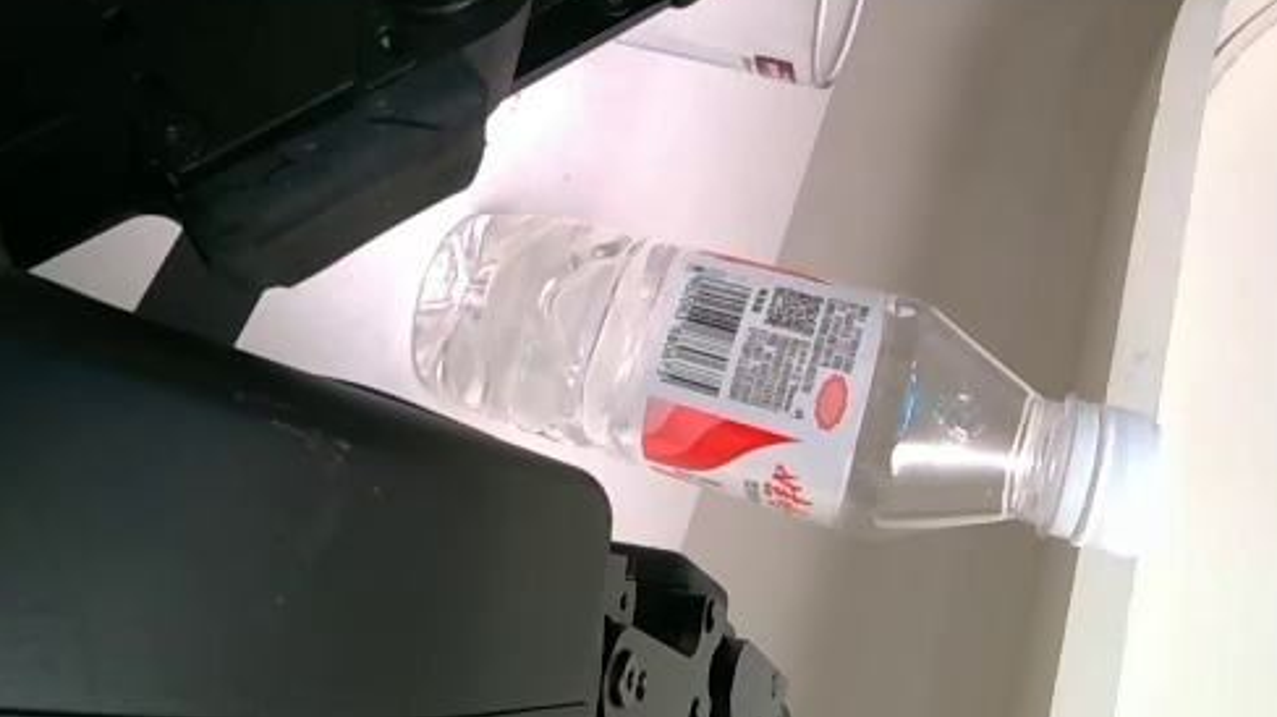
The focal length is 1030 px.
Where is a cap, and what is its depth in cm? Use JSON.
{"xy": [1110, 482], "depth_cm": 21.6}
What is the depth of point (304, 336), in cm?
22.4
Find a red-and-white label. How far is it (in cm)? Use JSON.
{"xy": [762, 357], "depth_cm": 22.9}
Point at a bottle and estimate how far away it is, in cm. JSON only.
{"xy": [830, 404], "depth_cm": 22.2}
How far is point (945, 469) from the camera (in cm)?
22.0
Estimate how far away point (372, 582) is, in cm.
7.5
